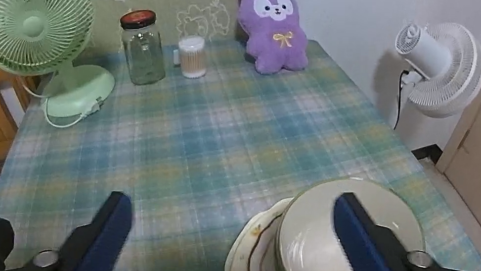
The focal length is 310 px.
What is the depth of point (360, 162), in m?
0.447
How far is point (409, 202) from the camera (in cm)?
38.0
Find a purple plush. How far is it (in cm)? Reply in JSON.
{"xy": [276, 26], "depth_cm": 61.2}
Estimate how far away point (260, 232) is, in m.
0.316
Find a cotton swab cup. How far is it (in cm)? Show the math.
Pixel: (193, 57)
Opposite edges: (191, 35), (192, 78)
Apparent size = √((192 − 191)² + (78 − 35)²) = 43 px
Physical size ≈ 8.8 cm
Distance from the camera = focal length × physical size / apparent size = 310 × 8.8 / 43 = 63.4 cm
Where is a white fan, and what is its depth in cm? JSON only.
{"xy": [439, 68], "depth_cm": 68.4}
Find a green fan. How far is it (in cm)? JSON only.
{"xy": [36, 32], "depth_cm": 38.4}
